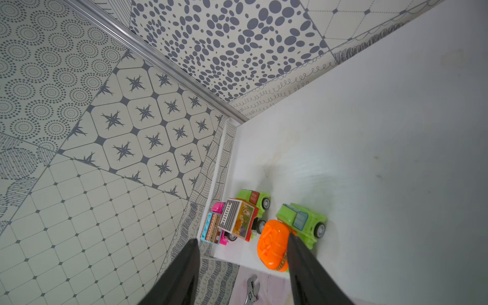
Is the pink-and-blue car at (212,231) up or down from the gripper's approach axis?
down
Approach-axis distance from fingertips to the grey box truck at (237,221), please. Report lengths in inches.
2.0
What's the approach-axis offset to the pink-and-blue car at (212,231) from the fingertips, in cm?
6.7
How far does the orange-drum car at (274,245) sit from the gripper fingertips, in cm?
3.6
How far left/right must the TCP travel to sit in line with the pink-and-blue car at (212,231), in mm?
left by 33
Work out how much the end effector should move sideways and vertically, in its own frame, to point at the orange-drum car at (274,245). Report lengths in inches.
right by 0.9 / down by 0.9
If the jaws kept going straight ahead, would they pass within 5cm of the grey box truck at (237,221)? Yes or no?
yes
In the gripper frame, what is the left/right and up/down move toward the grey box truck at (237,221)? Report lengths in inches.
left by 0.2 / down by 1.5
